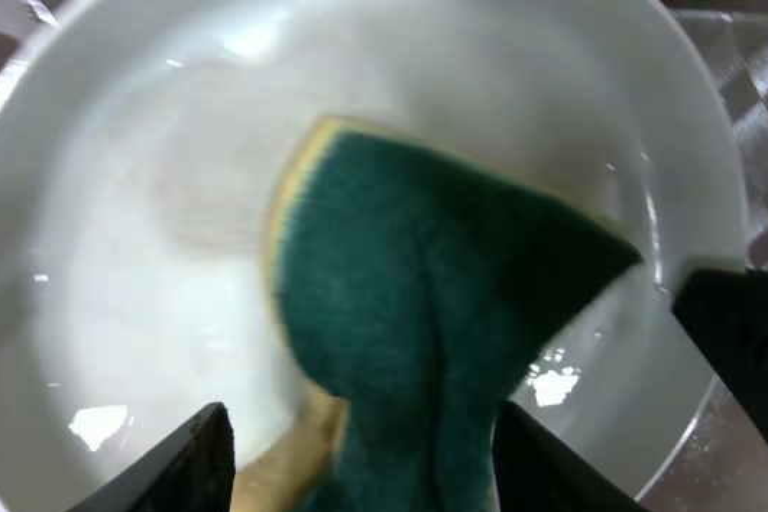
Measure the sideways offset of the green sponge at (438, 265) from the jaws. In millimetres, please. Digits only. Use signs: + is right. 20
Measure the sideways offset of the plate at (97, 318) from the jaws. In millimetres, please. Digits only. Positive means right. -63
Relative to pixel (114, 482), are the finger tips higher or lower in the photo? higher
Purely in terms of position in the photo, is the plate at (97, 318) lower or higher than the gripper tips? higher
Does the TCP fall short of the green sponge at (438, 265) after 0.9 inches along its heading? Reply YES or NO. YES
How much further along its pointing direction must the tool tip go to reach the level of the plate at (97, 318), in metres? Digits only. 0.024
